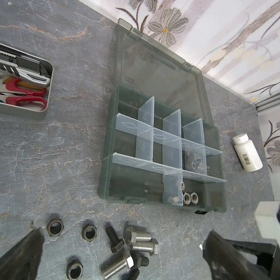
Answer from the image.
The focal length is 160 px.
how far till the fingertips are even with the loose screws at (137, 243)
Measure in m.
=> 0.117 m
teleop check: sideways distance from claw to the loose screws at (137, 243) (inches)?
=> right 1.0 in
